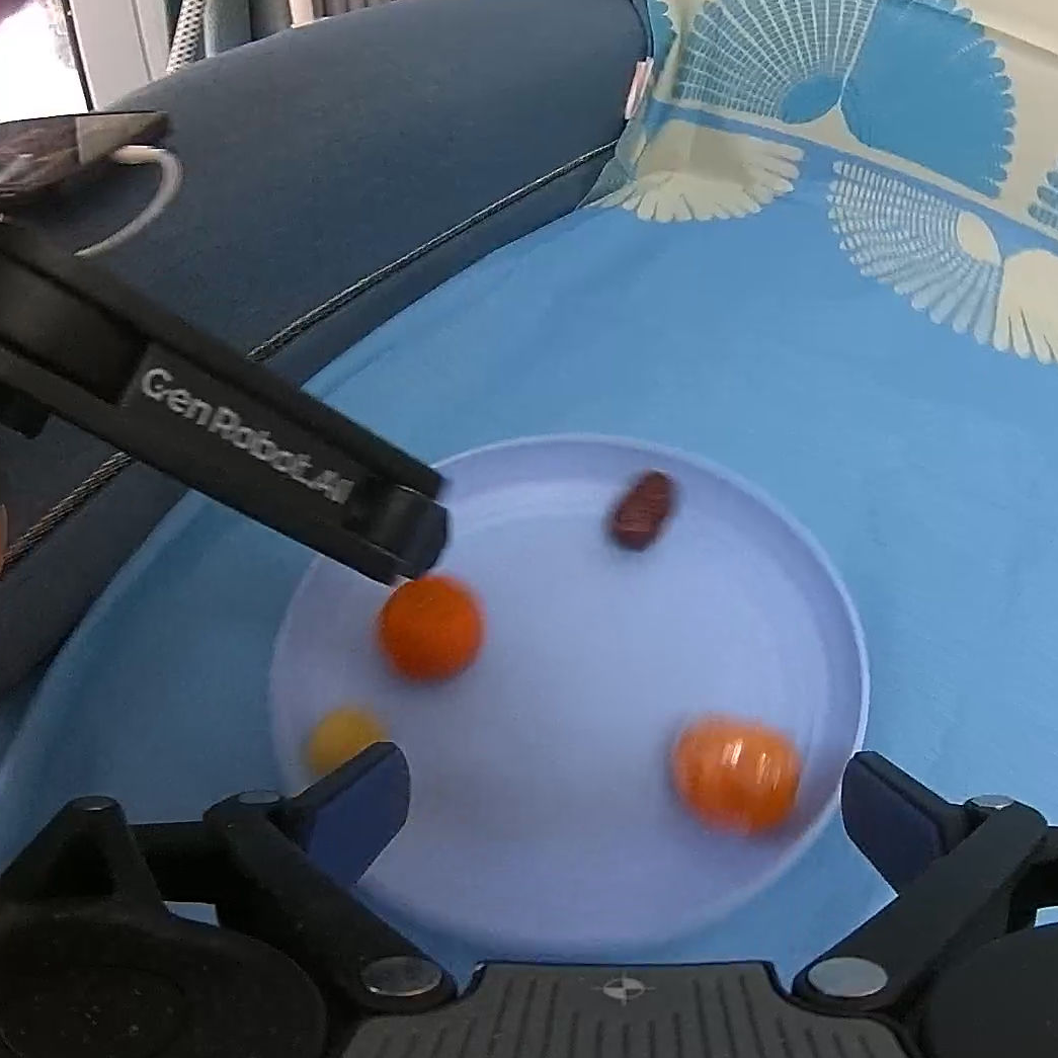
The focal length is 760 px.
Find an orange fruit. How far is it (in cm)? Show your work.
Pixel: (427, 625)
Edges: (380, 644), (481, 613)
Apparent size = sqrt((481 - 380)^2 + (644 - 613)^2) = 106 px
Real size ≈ 3.6 cm
Distance = focal length * real size / apparent size = 760 * 3.6 / 106 = 25.8 cm
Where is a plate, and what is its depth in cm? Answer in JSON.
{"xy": [551, 835], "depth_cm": 22.2}
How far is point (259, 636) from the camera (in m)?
0.261
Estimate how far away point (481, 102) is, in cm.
37.9
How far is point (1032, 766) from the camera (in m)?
0.241
